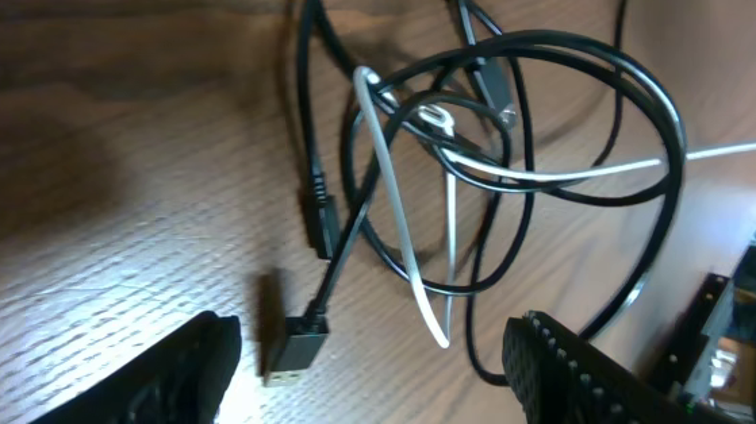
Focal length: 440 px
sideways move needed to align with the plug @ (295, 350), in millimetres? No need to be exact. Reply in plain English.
Seen from the wrist camera, the plug @ (295, 350) is offset from the fingertips by 26mm to the left.
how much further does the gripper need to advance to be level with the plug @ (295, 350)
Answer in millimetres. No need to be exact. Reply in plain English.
Along the gripper's pointing direction, the plug @ (295, 350) lies ahead of the fingertips by 37mm.
